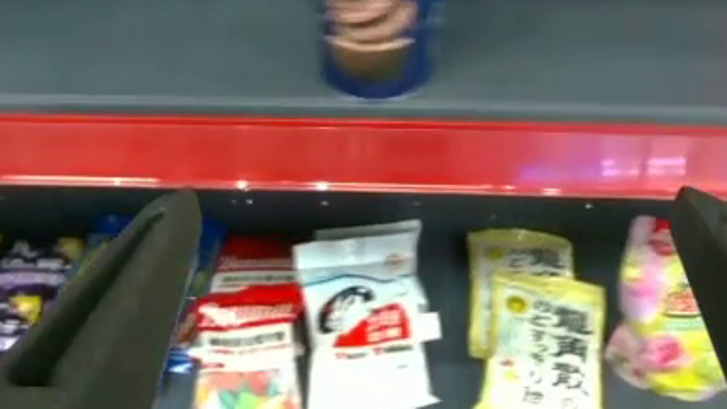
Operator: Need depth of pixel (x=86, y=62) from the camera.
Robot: 39.0 centimeters.
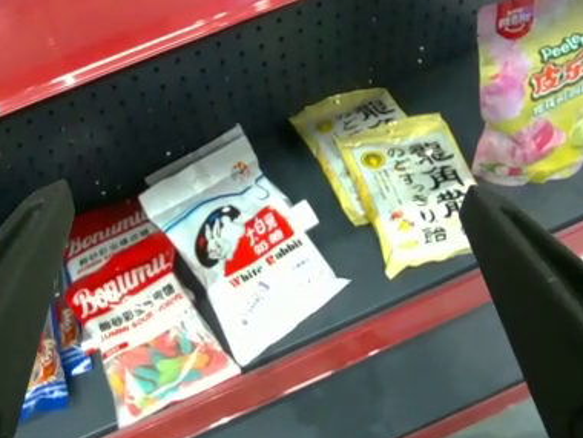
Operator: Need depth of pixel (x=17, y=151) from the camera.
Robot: 53.1 centimeters.
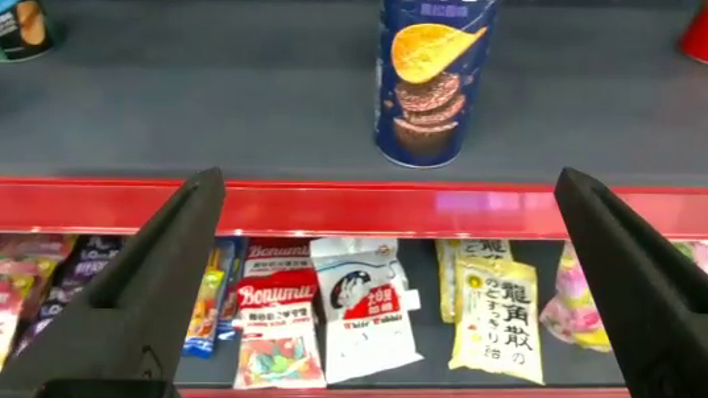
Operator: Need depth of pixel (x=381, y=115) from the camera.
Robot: 29.1 centimeters.
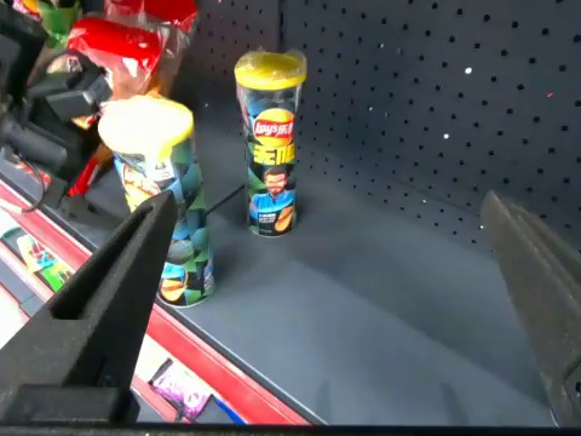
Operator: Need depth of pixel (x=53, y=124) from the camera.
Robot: 38.1 centimeters.
